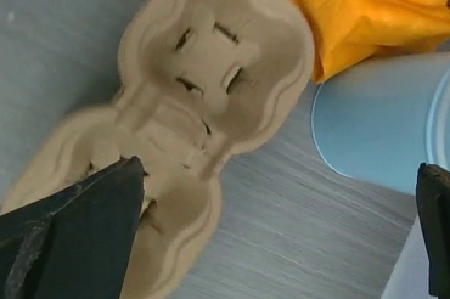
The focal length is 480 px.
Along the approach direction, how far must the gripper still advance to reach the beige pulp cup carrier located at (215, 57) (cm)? 15.6
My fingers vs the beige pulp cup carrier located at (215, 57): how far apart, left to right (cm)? 4.6 left
